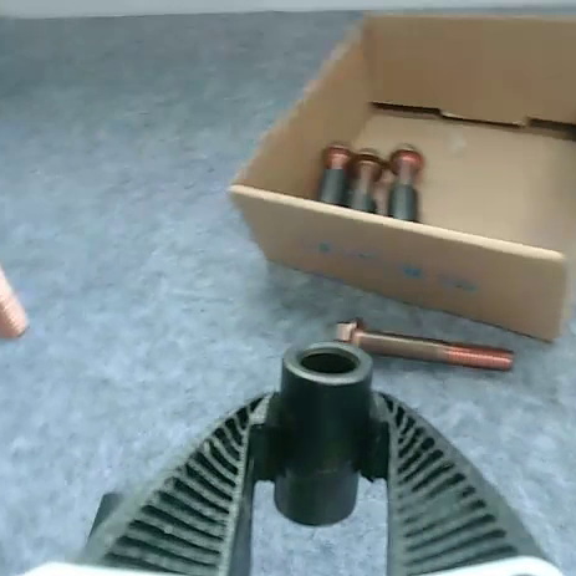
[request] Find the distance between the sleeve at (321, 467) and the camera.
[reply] It's roughly 4.3 inches from the lens.
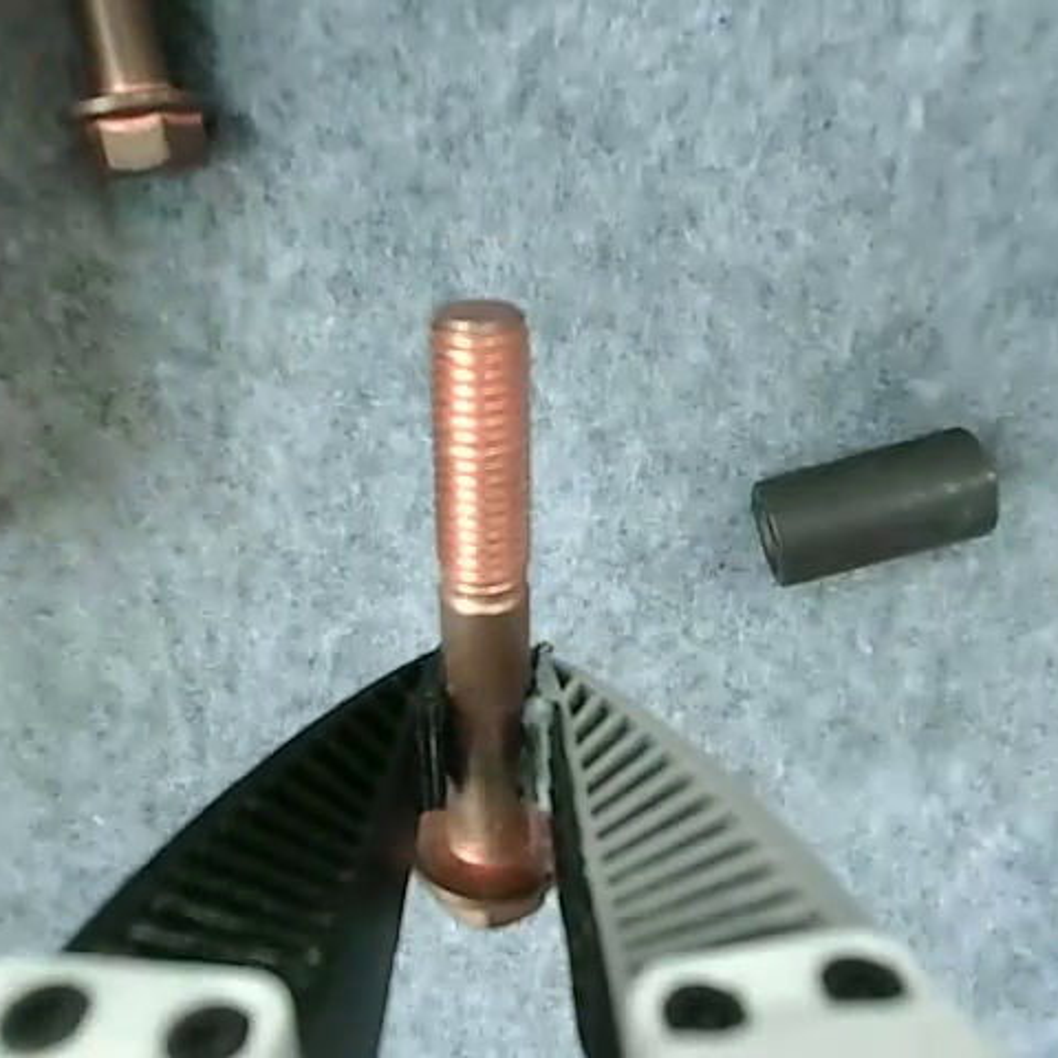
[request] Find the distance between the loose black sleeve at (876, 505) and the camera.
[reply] It's roughly 6.0 inches from the lens.
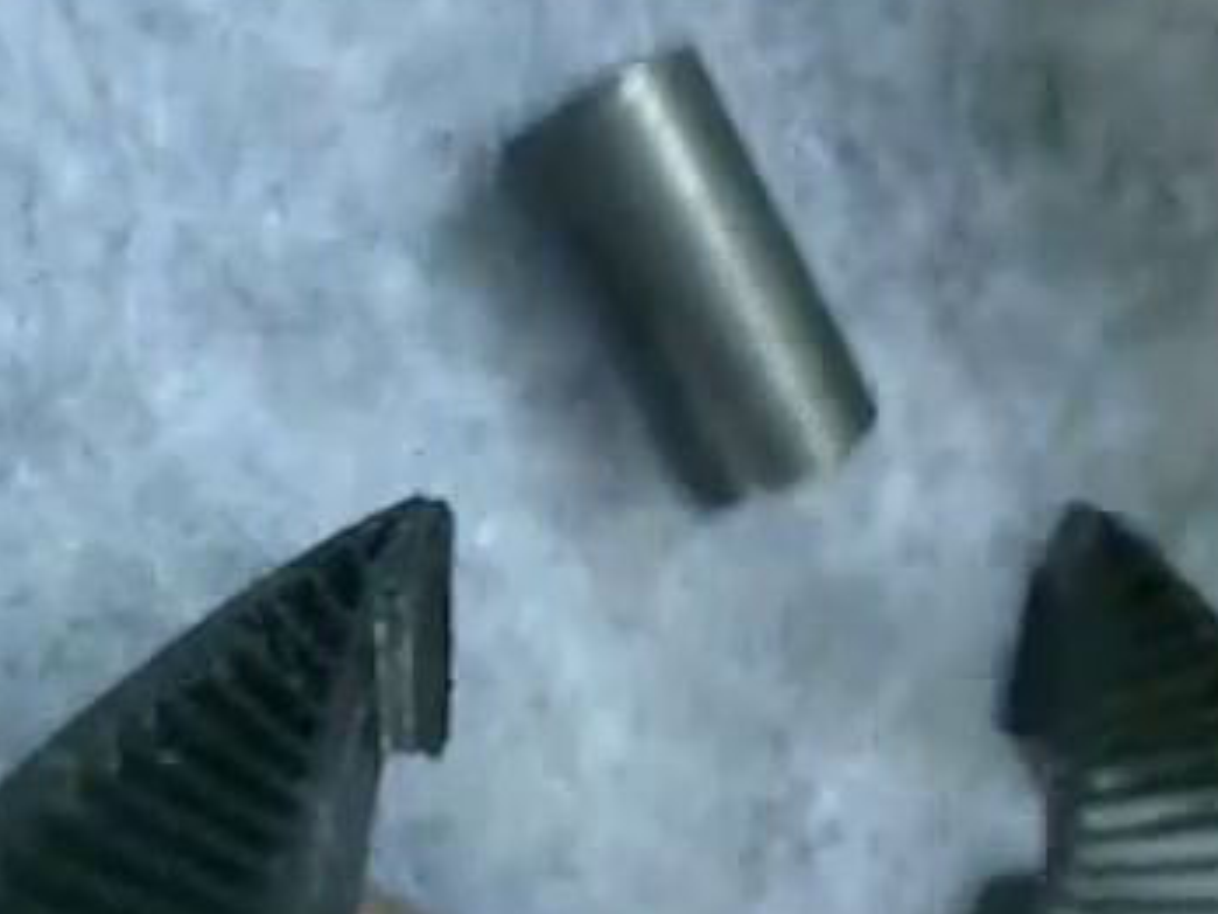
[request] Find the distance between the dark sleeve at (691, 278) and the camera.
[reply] It's roughly 4.7 inches from the lens.
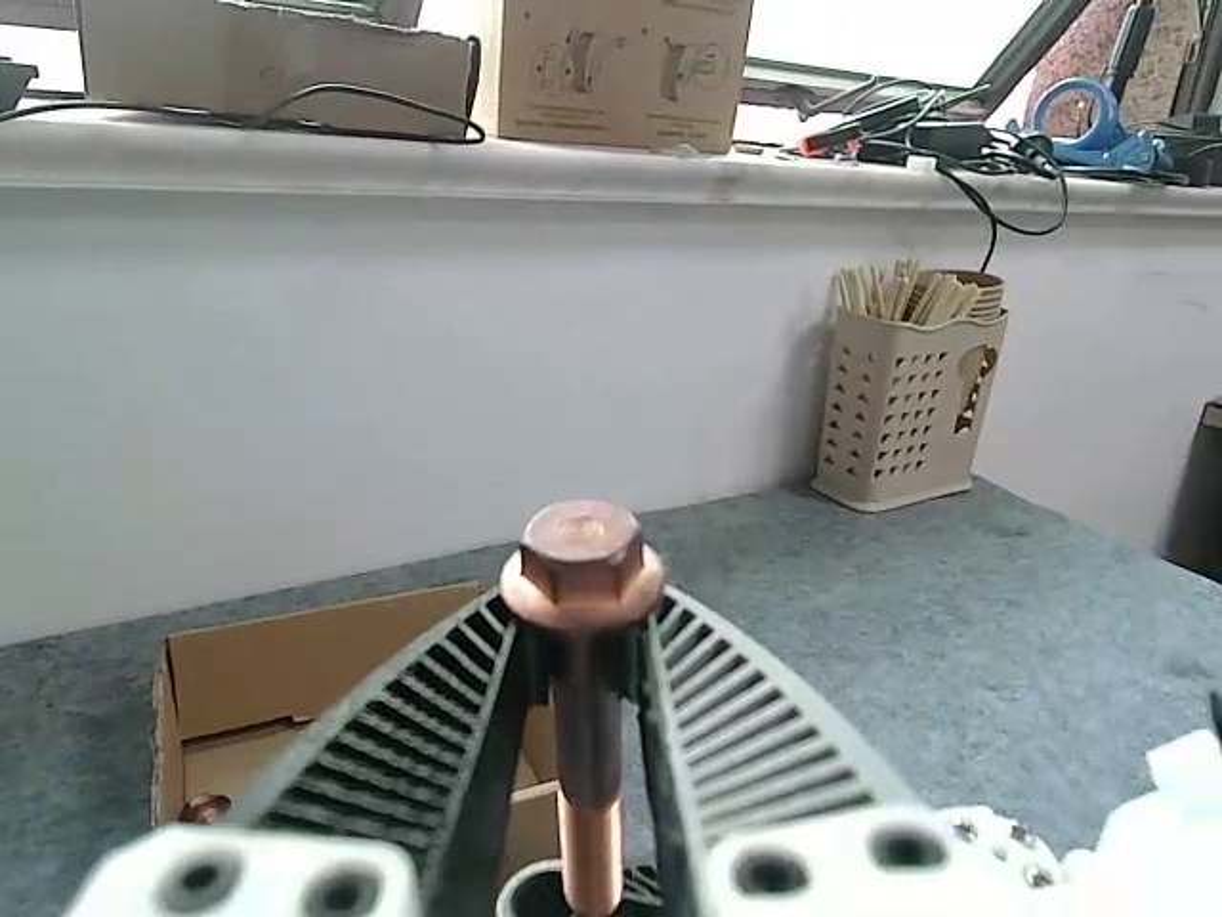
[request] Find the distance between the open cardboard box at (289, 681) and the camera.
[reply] It's roughly 16.3 inches from the lens.
